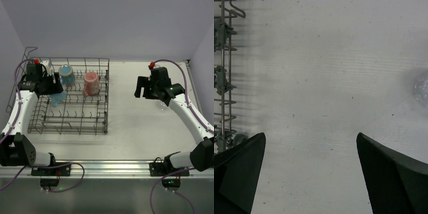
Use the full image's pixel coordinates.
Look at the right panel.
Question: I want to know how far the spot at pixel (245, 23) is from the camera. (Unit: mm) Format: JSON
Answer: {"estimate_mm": 343}

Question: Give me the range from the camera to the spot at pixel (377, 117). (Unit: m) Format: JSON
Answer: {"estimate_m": 0.32}

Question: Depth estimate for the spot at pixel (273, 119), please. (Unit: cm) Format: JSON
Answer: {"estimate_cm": 35}

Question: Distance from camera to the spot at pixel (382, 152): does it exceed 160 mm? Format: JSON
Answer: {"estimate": false}

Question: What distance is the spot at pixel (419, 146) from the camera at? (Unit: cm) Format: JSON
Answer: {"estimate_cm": 31}

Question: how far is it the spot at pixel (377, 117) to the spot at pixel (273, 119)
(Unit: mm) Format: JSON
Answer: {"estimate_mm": 199}

